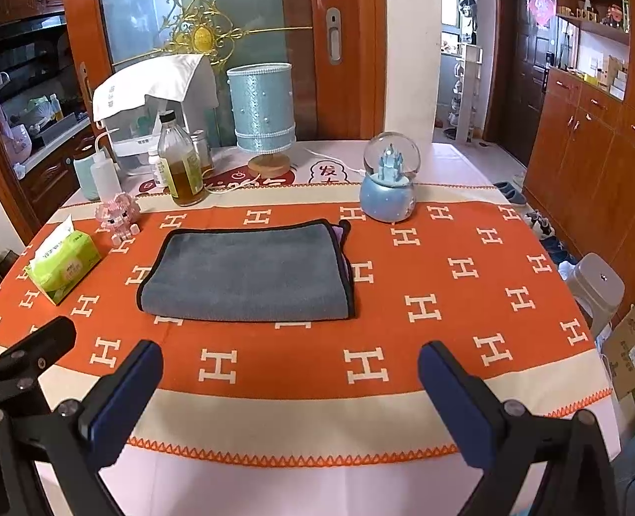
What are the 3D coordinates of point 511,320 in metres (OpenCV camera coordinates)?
(0.284, 0.091, 0.371)

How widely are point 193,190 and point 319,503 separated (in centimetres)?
57.2

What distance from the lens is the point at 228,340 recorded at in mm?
362

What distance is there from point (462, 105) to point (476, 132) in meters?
0.432

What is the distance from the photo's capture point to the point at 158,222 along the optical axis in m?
0.550

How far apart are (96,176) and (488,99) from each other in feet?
11.469

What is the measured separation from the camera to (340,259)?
43.7 cm

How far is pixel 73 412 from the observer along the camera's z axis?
0.061 metres

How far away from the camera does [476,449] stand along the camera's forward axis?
0.069 m

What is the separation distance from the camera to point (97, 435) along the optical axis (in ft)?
0.189

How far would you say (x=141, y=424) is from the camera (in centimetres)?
26.9

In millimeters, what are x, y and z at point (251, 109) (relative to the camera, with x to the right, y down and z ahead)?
(-129, -301, 551)

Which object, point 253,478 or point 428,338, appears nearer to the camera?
point 253,478

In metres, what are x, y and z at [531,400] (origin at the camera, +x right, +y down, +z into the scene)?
(0.272, 0.177, 0.280)

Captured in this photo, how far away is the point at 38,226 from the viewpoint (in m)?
1.042

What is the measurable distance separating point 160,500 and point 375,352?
0.991 ft

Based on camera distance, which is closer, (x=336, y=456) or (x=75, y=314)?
(x=336, y=456)

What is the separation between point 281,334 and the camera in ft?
1.216

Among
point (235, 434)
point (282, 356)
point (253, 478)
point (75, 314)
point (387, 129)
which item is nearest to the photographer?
point (253, 478)

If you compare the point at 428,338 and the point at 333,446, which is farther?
the point at 428,338

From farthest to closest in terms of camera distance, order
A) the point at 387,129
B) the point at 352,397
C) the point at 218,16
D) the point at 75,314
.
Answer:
1. the point at 387,129
2. the point at 218,16
3. the point at 75,314
4. the point at 352,397

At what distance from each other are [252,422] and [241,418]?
0.013 m

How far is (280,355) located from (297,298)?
80mm
